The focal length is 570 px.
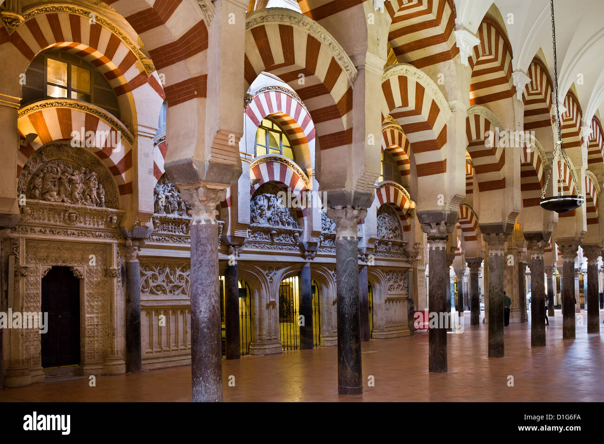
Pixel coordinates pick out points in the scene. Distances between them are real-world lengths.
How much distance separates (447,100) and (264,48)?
3.57 m

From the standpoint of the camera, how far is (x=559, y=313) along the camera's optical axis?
24.3 meters

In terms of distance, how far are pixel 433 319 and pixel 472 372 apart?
944mm

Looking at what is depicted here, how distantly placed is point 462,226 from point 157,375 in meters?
12.5

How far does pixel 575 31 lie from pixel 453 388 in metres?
8.59

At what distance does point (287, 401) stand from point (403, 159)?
400 inches

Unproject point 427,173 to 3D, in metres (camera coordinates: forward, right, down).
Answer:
(8.21, 1.82, -0.70)

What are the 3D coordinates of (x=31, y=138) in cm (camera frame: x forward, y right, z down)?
(721, -344, -107)

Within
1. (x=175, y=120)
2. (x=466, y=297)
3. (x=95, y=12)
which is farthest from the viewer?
(x=466, y=297)

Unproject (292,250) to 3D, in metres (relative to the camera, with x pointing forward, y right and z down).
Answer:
(11.34, -0.19, 0.57)

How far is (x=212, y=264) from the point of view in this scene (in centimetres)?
465

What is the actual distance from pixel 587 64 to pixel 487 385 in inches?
367

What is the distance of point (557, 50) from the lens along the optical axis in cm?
1175

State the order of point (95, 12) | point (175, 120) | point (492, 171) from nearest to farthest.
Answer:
point (175, 120), point (95, 12), point (492, 171)

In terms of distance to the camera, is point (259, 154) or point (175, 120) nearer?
point (175, 120)

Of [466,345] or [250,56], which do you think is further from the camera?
[466,345]

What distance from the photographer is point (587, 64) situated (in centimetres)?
1289

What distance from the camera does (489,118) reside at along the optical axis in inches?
389

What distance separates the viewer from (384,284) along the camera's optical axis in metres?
13.8

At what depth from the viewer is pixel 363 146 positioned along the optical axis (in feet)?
20.8

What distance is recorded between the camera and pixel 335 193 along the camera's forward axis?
6379 mm

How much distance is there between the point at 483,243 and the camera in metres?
18.2

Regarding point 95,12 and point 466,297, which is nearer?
point 95,12
